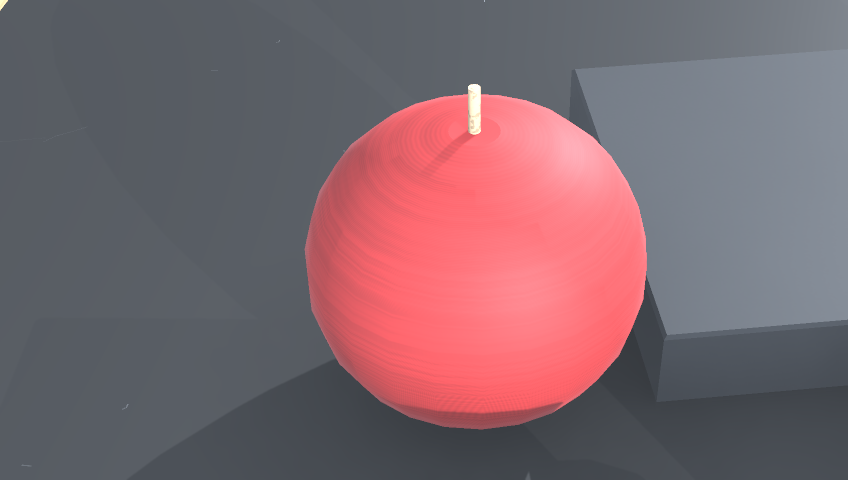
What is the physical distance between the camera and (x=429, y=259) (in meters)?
0.24

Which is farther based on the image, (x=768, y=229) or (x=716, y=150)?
(x=716, y=150)

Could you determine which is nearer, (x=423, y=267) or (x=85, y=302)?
(x=423, y=267)

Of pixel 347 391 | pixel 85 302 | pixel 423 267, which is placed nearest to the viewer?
pixel 423 267

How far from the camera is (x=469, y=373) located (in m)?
0.25

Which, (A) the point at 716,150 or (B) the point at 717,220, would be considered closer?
(B) the point at 717,220

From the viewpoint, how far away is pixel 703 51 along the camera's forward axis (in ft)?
1.34

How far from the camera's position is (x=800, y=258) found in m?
0.30

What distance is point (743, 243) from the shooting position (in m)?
0.30

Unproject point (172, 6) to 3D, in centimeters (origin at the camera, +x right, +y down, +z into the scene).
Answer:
(-8.6, -8.0, 44.1)

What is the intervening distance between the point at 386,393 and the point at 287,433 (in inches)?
1.36

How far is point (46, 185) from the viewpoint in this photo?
363mm

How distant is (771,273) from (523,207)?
0.08 metres

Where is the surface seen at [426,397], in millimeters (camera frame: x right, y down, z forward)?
(1, 31, 258)

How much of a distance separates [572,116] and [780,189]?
0.07 meters

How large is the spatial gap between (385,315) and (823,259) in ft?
0.36

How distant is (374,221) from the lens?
0.25 metres

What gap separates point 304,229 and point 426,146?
0.10m

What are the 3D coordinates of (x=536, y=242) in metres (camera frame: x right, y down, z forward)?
(0.021, 0.000, 0.245)

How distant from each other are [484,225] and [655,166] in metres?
0.10

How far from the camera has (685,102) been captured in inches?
13.72

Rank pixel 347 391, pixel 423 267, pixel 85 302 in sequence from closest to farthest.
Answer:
pixel 423 267 → pixel 347 391 → pixel 85 302

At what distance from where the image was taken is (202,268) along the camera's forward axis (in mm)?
333
